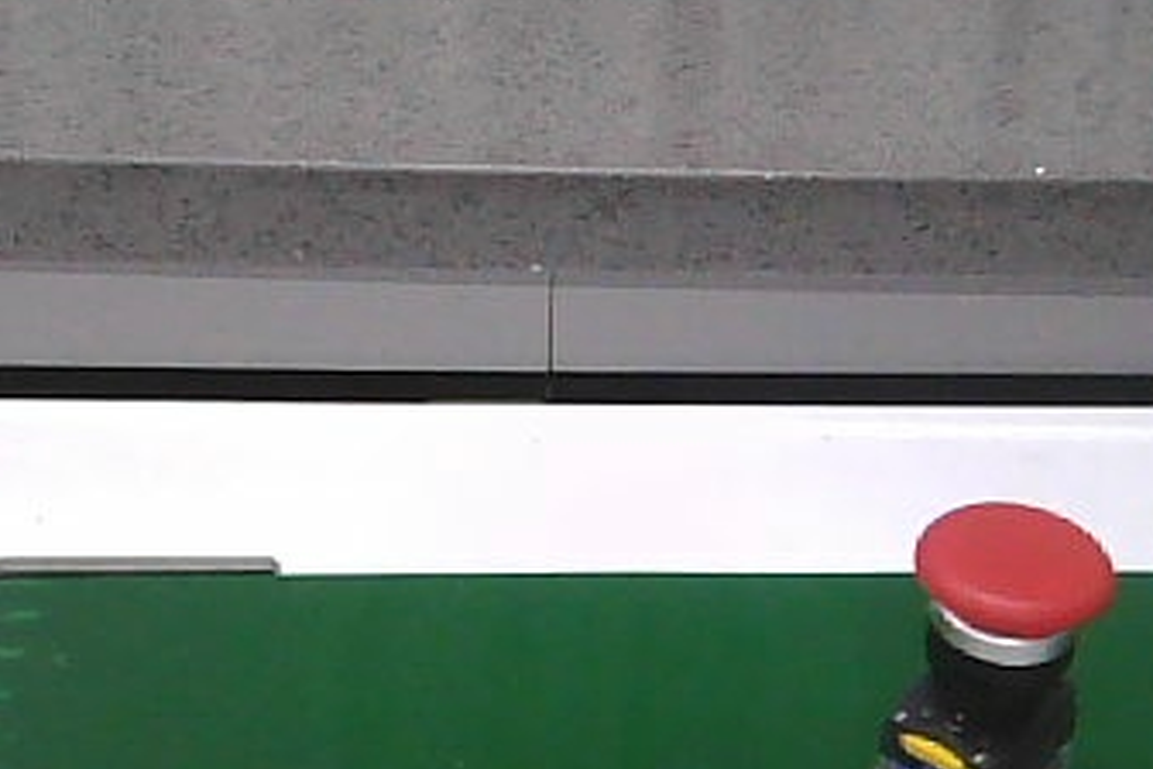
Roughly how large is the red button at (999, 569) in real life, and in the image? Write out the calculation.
Real size ≈ 3.8 cm
Edges: (917, 569), (1113, 569)
Size in the image = 1113 - 917 = 196 px
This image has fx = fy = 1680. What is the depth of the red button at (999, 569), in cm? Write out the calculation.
Depth = focal length · real size / size in the image = 1680 · 3.8 / 196 = 32.6 cm
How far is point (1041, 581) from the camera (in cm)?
33.0
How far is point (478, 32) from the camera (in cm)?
68.4
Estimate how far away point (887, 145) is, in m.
0.60
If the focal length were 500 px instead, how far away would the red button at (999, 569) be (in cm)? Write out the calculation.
Depth = focal length · real size / size in the image = 500 · 3.8 / 196 = 9.7 cm
